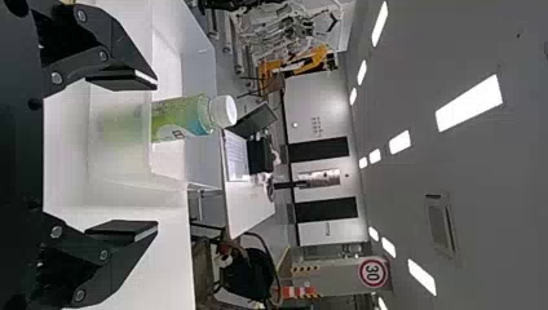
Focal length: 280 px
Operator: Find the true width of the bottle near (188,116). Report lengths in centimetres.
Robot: I'd put it at 5.0 centimetres.
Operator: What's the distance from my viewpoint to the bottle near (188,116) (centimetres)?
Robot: Roughly 35.6 centimetres from the viewpoint.
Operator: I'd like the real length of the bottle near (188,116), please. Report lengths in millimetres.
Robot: Around 110 millimetres long.
